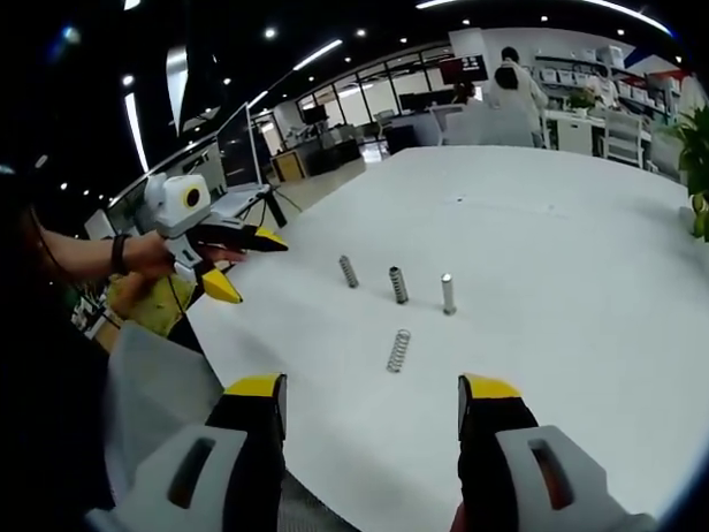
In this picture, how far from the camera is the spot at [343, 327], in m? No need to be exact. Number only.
0.3
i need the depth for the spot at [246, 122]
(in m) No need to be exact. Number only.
0.5
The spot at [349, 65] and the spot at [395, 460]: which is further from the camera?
spot at [349, 65]
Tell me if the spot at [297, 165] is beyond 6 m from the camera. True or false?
False
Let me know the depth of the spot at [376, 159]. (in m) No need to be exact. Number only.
4.4
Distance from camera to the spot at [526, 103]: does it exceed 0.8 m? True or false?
True
